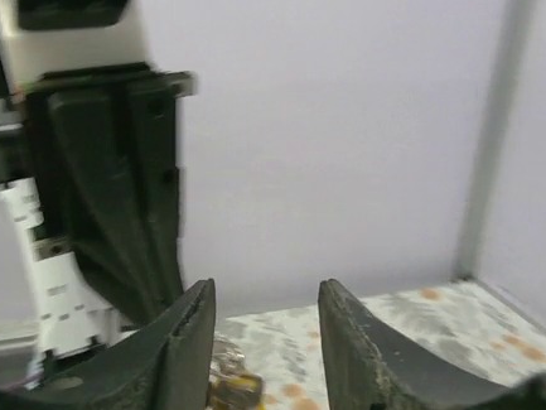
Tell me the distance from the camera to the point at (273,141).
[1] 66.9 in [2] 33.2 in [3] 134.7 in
[2]
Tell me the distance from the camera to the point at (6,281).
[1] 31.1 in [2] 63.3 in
[1]
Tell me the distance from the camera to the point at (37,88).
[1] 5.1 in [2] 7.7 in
[2]
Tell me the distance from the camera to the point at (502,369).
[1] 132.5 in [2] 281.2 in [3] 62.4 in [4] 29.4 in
[4]
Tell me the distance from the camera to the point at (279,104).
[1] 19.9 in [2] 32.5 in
[2]
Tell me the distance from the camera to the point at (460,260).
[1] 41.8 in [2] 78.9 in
[1]
